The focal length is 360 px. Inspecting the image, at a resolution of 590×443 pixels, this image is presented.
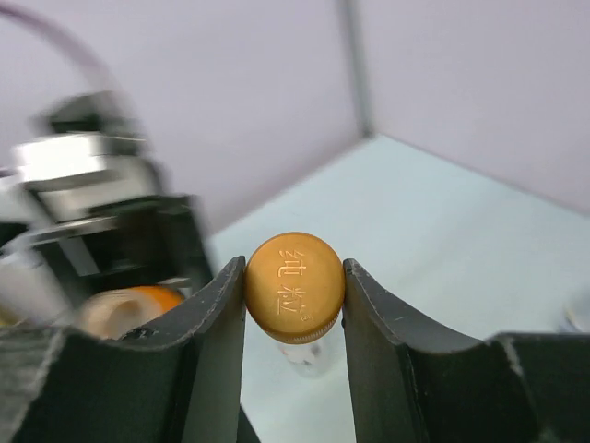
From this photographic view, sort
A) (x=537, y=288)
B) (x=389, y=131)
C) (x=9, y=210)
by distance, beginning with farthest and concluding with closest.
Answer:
(x=389, y=131) → (x=537, y=288) → (x=9, y=210)

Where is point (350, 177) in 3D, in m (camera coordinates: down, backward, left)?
(-0.121, -0.942, -0.135)

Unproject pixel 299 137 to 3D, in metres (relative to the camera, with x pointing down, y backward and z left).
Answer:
(-0.236, -0.991, 0.000)

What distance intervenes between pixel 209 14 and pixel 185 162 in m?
0.321

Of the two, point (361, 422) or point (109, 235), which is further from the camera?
point (109, 235)

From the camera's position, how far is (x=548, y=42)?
57.3 cm

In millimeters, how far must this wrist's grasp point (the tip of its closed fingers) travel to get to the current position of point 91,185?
171

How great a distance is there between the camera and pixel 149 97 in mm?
746

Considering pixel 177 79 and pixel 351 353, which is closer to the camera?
pixel 351 353

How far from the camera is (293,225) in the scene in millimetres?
864

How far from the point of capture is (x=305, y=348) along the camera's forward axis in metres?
0.511

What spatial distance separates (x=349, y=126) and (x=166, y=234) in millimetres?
894

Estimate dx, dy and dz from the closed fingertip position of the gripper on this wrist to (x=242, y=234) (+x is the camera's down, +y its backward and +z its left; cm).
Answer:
(1.0, -73.5, 13.6)

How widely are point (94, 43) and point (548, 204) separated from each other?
924mm

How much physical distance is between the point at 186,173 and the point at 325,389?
1.896ft

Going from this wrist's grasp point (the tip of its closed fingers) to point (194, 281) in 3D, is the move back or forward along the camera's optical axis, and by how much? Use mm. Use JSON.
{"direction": "forward", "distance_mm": 114}

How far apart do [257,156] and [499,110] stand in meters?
0.561

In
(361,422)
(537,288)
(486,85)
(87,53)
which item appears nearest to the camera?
(361,422)

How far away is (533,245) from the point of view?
0.654 meters

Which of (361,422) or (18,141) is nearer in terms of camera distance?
(361,422)

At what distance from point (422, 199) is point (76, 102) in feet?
2.305

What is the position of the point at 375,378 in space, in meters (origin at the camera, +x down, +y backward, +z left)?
(0.033, -0.077, -0.016)

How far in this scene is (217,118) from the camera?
0.843 metres

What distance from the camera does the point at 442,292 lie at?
633 mm

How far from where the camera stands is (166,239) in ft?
0.862

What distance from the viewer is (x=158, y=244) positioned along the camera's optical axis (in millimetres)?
269

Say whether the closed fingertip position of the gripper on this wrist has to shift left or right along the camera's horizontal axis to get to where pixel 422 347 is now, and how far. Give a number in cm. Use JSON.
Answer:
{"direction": "right", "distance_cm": 2.2}
